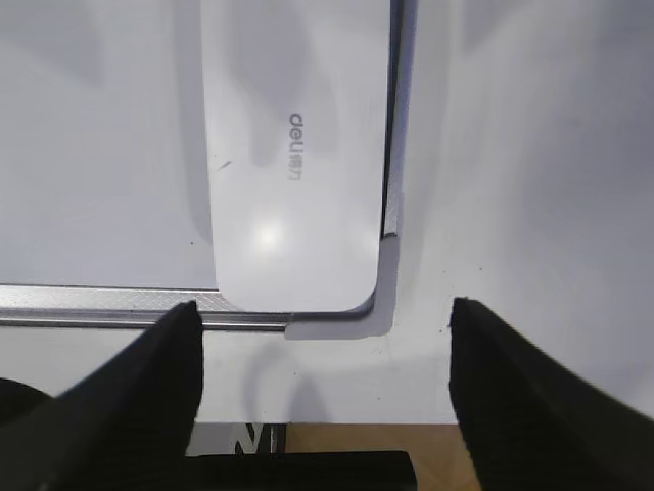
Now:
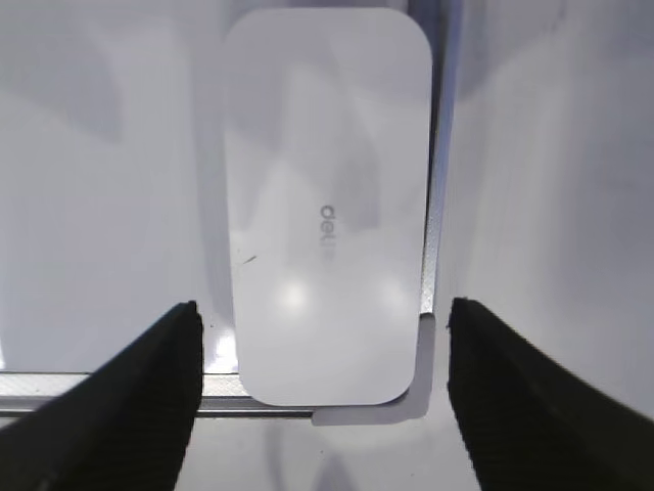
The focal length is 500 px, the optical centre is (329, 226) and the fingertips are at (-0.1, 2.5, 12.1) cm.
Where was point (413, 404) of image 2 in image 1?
[377, 320]
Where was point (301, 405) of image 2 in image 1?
[274, 312]
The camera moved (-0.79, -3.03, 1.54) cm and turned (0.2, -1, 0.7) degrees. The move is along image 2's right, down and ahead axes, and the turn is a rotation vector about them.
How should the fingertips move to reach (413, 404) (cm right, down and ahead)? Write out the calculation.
Same point in image 1: (377, 320)
Lens distortion: small
With the camera's turn undone = (377, 320) rotated by (-0.2, 1, -0.7) degrees = (387, 321)
Parallax in y = 321 - 404 = -83 px
Pixels from centre = 321 - 226 = 95 px
Depth = (focal length · move down - pixels from centre · move ahead) / parallax = (500 · (-3.03) - 95 · 1.54) / (-83) = (-1515 - 146.3) / (-83) = -1661.3 / (-83) = 20.0 cm
Right of the camera = (x - centre x) · depth / focal length = (413 - 329) · 20.0 / 500 = 3.4 cm
Down from the camera = (y - centre y) · depth / focal length = (404 - 226) · 20.0 / 500 = 7.1 cm
Offset = (right, down, depth) - fingertips = (3.4, 7.1, 20.0) - (-0.1, 2.5, 12.1) = (3.5, 4.6, 7.9) cm
Would the fingertips close on that exact spot? no
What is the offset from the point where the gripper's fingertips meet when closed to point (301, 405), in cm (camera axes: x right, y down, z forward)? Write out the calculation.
Same point in image 1: (274, 312)
Lens distortion: small
With the camera's turn undone = (274, 312) rotated by (-0.2, 1, -0.7) degrees = (284, 314)
Parallax in y = 314 - 405 = -91 px
Pixels from centre = 314 - 226 = 88 px
Depth = (focal length · move down - pixels from centre · move ahead) / parallax = (500 · (-3.03) - 88 · 1.54) / (-91) = (-1515 - 135.52) / (-91) = -1650.52 / (-91) = 18.1 cm
Right of the camera = (x - centre x) · depth / focal length = (301 - 329) · 18.1 / 500 = -1.0 cm
Down from the camera = (y - centre y) · depth / focal length = (405 - 226) · 18.1 / 500 = 6.5 cm
Offset = (right, down, depth) - fingertips = (-1.0, 6.5, 18.1) - (-0.1, 2.5, 12.1) = (-0.9, 4.0, 6.0) cm
Would the fingertips close on that exact spot? no
